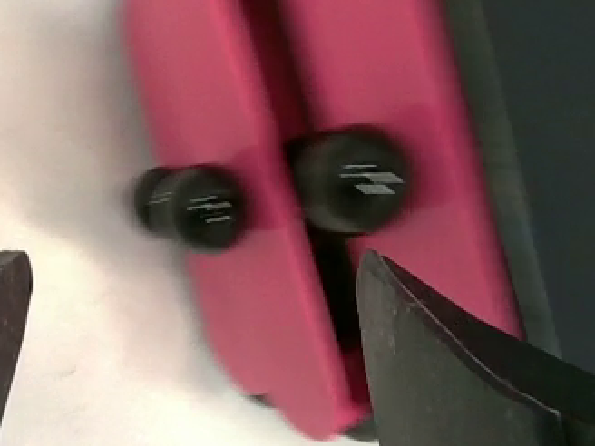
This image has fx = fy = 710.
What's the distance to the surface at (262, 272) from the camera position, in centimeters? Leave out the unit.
25.5
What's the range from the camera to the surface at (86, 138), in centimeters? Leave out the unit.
30.0
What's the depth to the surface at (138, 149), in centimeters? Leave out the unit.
31.4
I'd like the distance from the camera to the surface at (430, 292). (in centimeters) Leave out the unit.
12.3
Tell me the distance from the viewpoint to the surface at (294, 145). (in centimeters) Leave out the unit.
22.2
